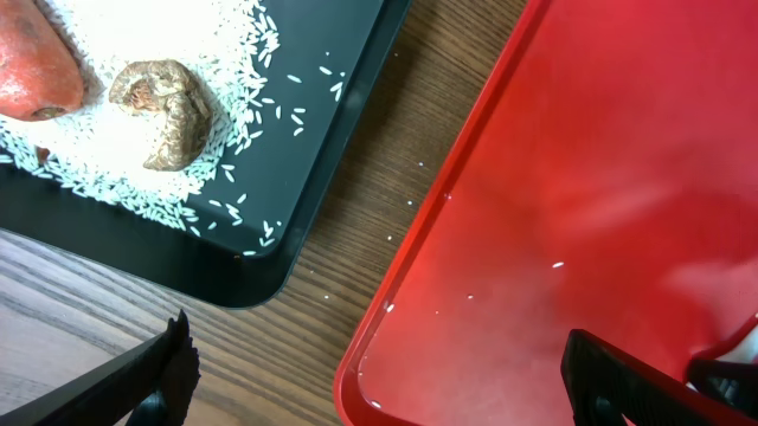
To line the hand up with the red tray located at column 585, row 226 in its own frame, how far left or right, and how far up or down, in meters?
0.122 m right and 0.033 m down
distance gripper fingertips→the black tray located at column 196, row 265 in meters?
Approximately 0.130 m
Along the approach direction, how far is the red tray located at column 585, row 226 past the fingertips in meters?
Approximately 0.128 m
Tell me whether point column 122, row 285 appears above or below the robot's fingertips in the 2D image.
Above
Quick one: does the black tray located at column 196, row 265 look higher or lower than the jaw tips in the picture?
Higher
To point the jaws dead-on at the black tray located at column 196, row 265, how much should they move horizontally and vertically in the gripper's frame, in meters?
0.090 m left and 0.034 m down
